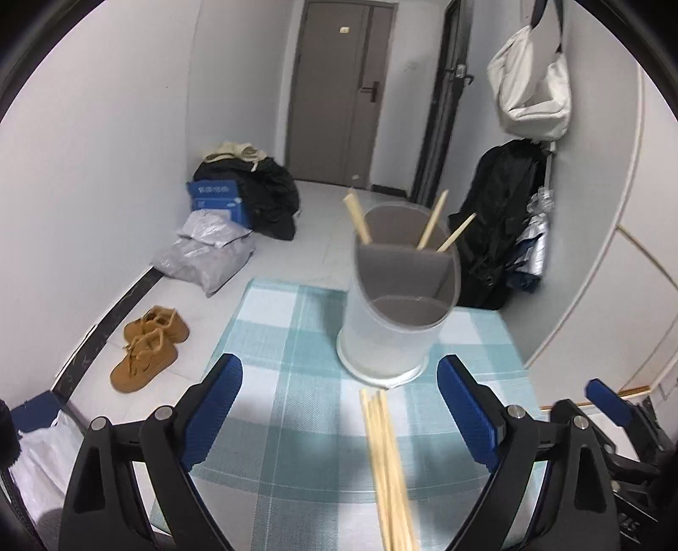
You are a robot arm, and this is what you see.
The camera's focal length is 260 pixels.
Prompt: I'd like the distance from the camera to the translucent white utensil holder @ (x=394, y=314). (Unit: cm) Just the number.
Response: 23.7

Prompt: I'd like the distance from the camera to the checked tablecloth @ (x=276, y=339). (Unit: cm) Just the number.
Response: 32.5

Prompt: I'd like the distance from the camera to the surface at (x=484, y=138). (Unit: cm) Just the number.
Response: 73.0

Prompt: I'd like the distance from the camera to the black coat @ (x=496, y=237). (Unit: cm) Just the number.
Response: 47.9

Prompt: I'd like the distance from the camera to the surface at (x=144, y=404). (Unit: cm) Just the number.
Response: 55.6

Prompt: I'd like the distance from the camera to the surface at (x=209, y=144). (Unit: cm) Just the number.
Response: 115.8

